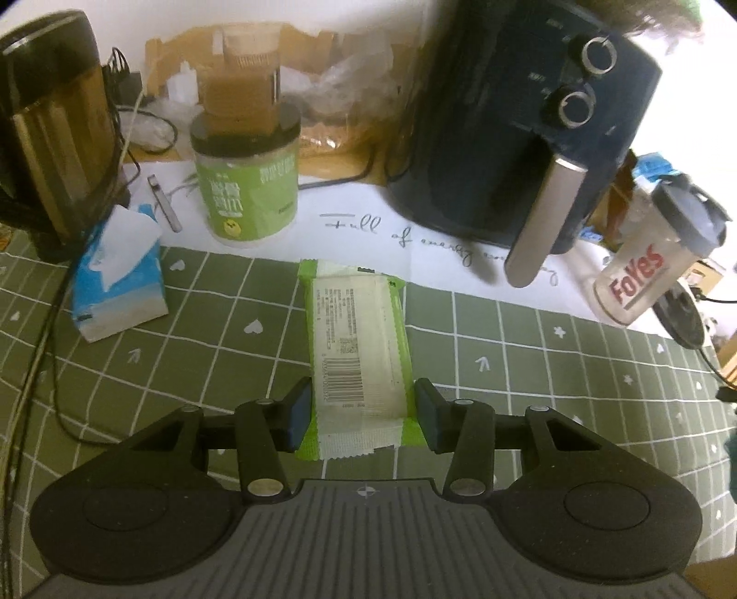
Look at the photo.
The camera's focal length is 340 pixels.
* **blue tissue pack (x, y):** (118, 286)
* **air fryer (x, y):** (521, 129)
* **closer one (pixel (326, 146), the green checked tablecloth at (530, 369)):** The green checked tablecloth at (530, 369)
* **pixel (585, 393)–the green jar at (247, 189) distance:** 360 mm
